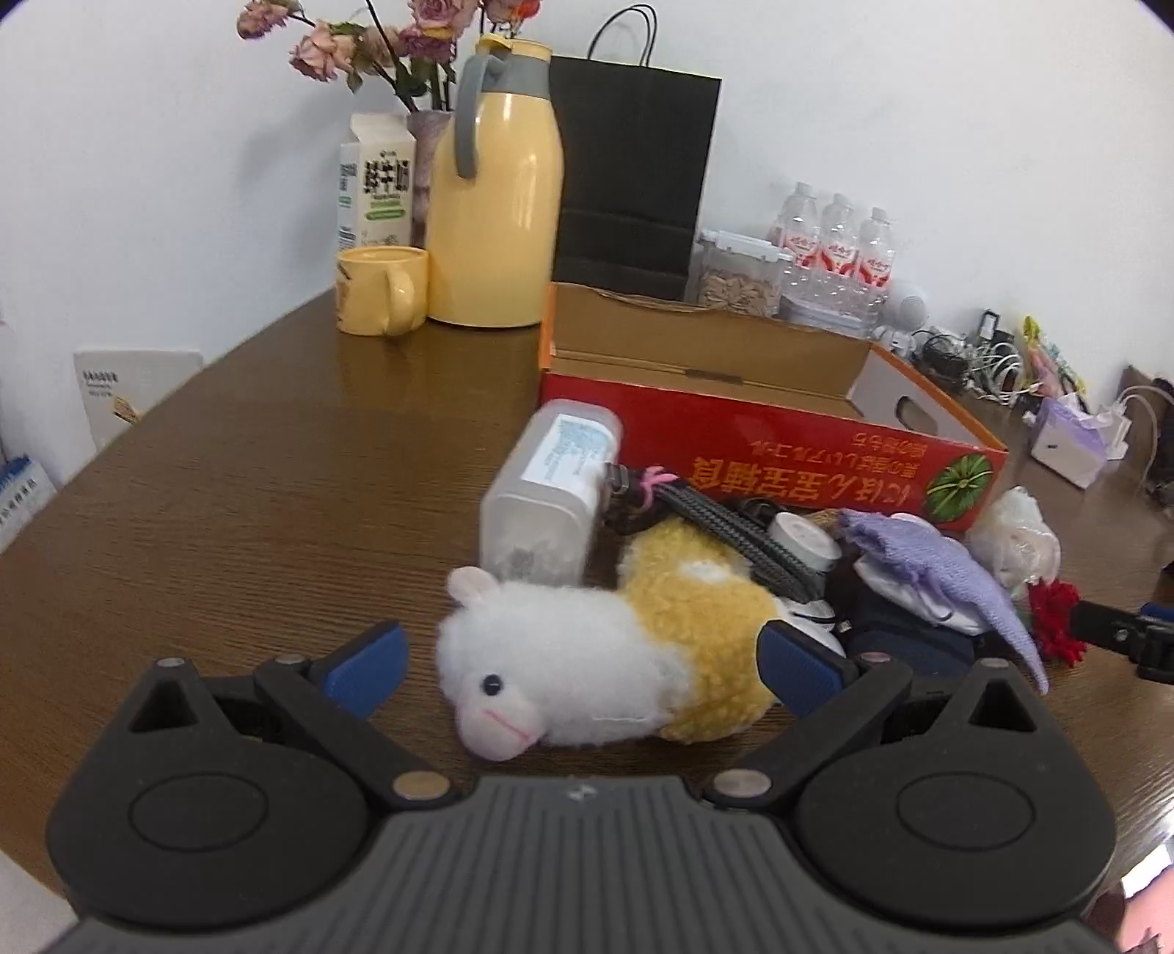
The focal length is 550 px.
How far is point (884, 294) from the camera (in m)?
0.701
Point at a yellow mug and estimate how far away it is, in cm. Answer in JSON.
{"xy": [378, 290], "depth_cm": 46.8}
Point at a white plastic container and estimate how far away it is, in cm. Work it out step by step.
Pixel: (551, 507)
Edges: (494, 477), (599, 506)
Span in pixels = √((599 - 494)² + (506 - 477)²) = 109 px
Real span ≈ 4.1 cm
Distance = focal length × real span / span in pixels = 550 × 4.1 / 109 = 20.7 cm
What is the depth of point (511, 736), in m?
0.151
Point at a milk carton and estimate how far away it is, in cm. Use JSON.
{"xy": [375, 188], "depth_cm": 53.0}
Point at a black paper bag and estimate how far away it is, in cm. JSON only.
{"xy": [632, 169], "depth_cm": 58.1}
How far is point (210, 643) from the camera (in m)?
0.186
